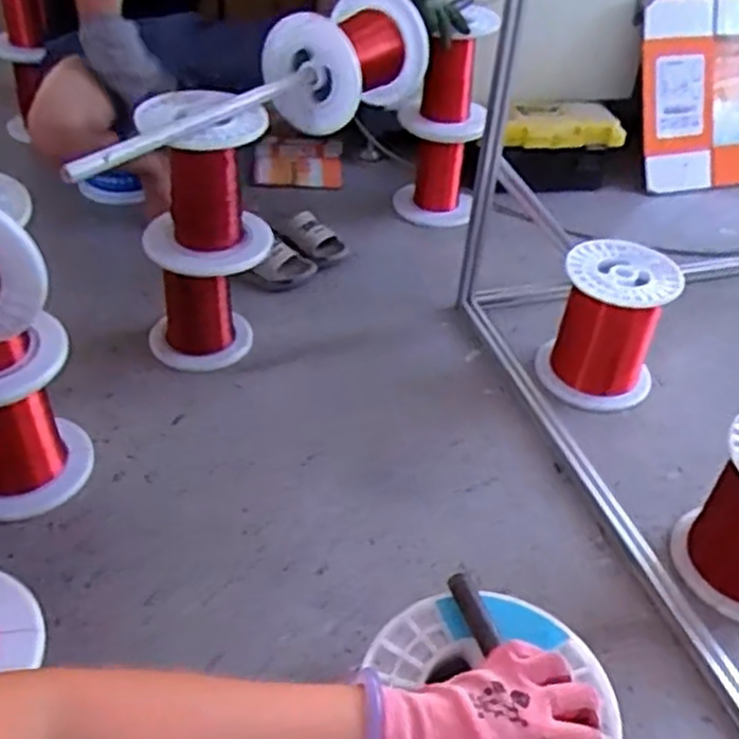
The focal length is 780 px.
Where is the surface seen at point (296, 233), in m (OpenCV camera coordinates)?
(-0.157, -0.295, 1.691)

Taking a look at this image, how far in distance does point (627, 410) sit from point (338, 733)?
3.485 feet

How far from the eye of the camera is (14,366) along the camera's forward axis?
105.6 centimetres

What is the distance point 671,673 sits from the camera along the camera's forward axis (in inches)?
39.59

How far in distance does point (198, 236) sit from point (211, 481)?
0.406 m

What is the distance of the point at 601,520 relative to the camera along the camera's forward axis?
1193 mm

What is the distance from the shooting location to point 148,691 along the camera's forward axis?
0.404 m

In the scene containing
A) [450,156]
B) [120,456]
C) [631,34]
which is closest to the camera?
[120,456]

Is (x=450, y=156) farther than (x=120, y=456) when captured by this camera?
Yes

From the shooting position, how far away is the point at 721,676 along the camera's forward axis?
100.4 centimetres

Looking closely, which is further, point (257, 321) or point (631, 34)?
point (631, 34)

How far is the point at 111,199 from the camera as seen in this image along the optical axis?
6.194 ft

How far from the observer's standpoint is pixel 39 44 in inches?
74.42

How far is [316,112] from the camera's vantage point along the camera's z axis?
4.489 feet

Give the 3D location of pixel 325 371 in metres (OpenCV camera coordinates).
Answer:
(-0.080, 0.003, 1.414)

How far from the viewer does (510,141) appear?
75.33 inches

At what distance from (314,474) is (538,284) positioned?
0.663 m

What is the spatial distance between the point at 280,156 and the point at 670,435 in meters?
1.236

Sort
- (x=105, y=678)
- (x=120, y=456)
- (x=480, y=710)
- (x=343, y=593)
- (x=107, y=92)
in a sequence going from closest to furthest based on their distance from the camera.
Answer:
1. (x=105, y=678)
2. (x=480, y=710)
3. (x=343, y=593)
4. (x=120, y=456)
5. (x=107, y=92)

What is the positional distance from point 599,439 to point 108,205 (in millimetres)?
1305

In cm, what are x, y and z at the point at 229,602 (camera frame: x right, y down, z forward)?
(-19.2, 32.0, 107.0)

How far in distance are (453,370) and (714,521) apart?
513mm

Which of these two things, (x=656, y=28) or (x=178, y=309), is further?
(x=656, y=28)
